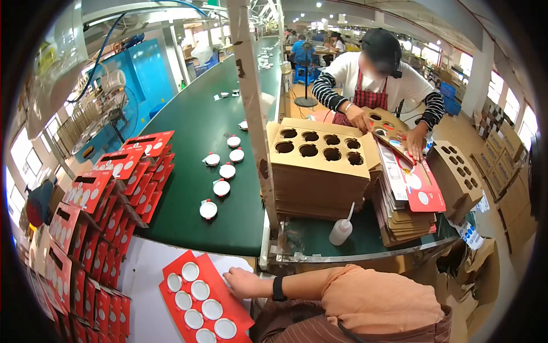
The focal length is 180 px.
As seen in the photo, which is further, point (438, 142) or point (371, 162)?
point (438, 142)

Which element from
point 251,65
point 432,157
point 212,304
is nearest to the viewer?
point 251,65

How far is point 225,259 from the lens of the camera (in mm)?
552

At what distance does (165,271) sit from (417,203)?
918mm

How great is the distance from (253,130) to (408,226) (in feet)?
1.83

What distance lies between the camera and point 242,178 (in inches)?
31.73

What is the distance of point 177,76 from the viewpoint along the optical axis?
10.006 feet

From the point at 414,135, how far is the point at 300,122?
50.6 cm

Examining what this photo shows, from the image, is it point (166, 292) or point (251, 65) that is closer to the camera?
point (251, 65)

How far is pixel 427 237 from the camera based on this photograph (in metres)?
0.51

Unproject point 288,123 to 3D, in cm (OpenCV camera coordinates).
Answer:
(5.1, -20.6, 65.2)

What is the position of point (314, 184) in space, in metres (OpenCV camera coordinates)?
(0.119, 0.023, 0.517)

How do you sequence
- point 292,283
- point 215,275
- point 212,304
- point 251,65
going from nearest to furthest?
1. point 251,65
2. point 292,283
3. point 212,304
4. point 215,275

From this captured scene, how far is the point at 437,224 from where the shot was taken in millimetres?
525

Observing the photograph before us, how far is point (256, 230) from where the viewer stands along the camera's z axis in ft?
2.04

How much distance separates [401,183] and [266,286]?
1.683 ft

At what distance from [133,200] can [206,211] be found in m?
0.33

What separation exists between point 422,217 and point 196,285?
81.3 centimetres

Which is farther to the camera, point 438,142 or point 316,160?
point 438,142

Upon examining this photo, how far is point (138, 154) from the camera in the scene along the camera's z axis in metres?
0.55

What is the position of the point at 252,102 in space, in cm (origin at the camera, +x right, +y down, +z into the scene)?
(-3.7, -12.4, 27.5)

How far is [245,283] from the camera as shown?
15.52 inches

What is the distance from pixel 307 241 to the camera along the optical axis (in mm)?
597
